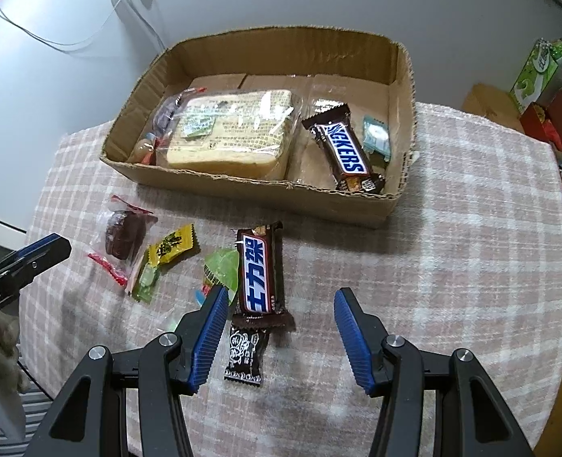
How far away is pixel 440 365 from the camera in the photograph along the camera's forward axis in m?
0.07

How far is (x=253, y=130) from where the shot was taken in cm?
17.5

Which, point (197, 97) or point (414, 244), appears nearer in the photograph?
point (414, 244)

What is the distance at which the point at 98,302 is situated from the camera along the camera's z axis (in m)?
0.21

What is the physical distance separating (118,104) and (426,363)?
0.74m

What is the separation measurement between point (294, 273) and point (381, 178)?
9.7cm

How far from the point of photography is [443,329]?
147 millimetres

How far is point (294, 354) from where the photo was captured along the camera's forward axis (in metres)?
0.16

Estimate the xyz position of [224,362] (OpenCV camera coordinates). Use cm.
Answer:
(-4.3, 10.4, 17.0)

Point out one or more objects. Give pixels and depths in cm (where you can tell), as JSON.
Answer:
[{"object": "brown chocolate bar", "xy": [259, 272], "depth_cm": 16.8}, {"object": "small black sachet", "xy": [246, 353], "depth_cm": 16.1}, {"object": "box", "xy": [262, 193]}]

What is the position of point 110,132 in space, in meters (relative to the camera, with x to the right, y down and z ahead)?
(-0.167, -0.094, 0.189)

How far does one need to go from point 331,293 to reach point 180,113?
20.2cm

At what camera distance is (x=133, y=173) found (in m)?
0.19

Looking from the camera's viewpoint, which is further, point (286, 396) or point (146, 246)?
point (146, 246)

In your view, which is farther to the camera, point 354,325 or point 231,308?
point 231,308

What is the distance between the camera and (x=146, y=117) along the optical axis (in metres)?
0.23

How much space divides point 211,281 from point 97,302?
161 mm

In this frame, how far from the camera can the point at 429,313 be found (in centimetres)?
15.3
